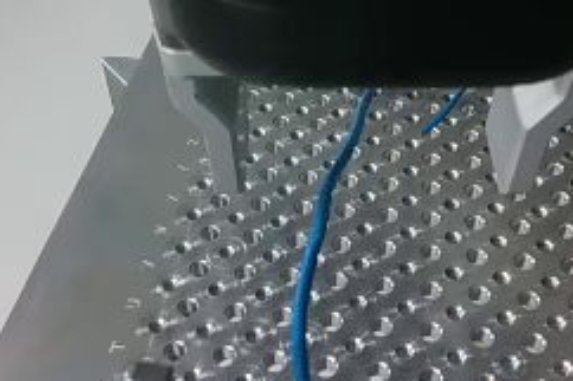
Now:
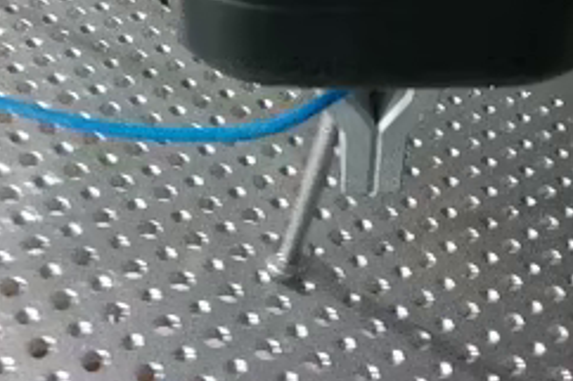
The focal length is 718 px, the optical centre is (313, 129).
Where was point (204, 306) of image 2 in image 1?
out of view
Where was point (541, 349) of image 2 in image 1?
out of view
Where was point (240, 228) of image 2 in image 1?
out of view
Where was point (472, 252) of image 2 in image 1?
out of view
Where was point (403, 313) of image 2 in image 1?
out of view
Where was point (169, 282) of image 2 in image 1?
out of view
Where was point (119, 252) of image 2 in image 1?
out of view
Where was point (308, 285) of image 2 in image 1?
out of view
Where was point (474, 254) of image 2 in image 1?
out of view
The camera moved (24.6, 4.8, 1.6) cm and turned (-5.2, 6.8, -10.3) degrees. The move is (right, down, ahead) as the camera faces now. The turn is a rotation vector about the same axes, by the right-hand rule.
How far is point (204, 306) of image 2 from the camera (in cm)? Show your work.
In image 1: out of view, so can't triangulate
Depth by eye ≈ 29.0 cm
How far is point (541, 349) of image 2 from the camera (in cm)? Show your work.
In image 1: out of view, so can't triangulate
Depth by eye ≈ 30.5 cm
